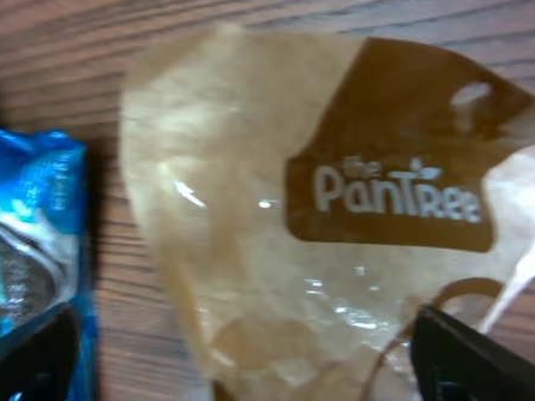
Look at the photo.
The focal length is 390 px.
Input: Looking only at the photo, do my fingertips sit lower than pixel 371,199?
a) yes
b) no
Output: a
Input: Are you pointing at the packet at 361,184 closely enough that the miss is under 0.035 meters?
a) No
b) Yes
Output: a
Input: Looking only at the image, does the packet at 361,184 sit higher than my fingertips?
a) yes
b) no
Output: a
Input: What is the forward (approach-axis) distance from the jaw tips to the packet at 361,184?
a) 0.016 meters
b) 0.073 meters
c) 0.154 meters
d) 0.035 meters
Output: b
